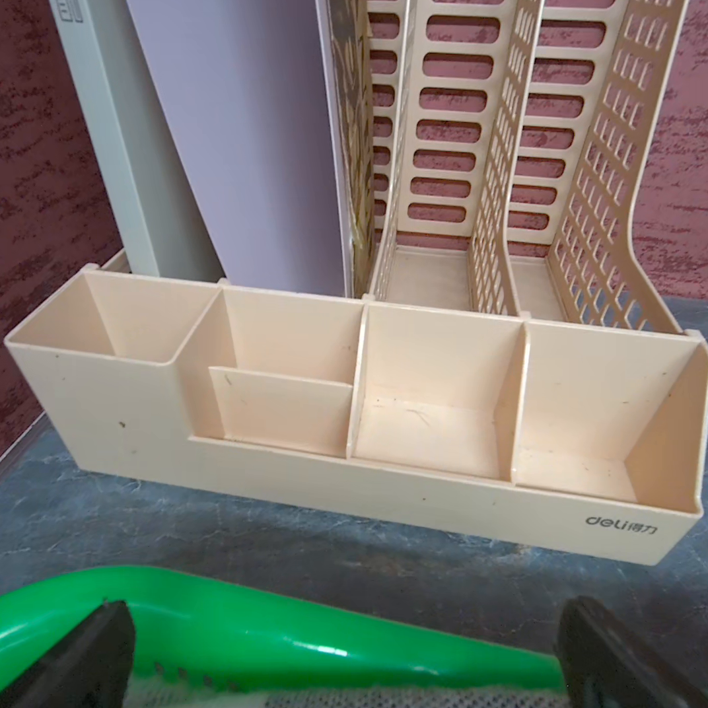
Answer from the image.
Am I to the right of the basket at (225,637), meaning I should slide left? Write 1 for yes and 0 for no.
1
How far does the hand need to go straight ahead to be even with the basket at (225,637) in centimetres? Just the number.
1.3
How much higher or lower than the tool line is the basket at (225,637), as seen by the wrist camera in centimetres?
2.5 down
